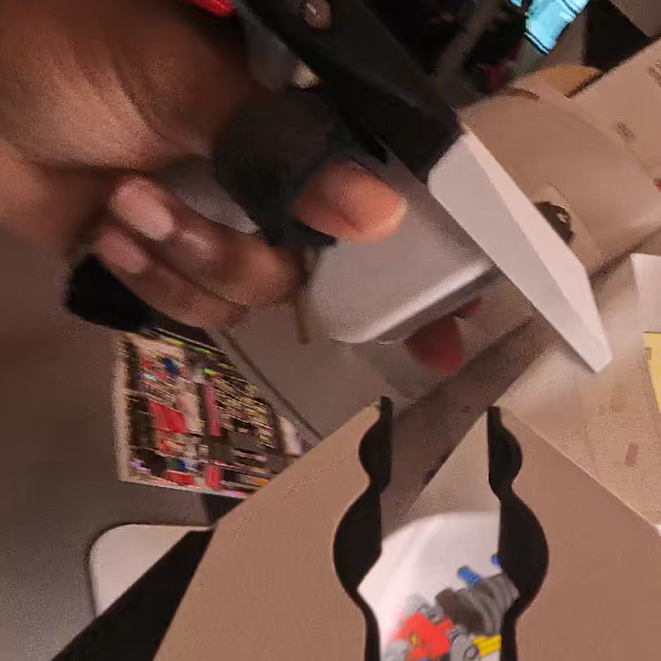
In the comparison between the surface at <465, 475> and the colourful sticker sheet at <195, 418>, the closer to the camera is the surface at <465, 475>.
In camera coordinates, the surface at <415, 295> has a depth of 16.5 cm.
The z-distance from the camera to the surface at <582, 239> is 27.9 cm.
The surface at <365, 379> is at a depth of 30.1 cm.
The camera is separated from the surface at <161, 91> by 17.3 cm.
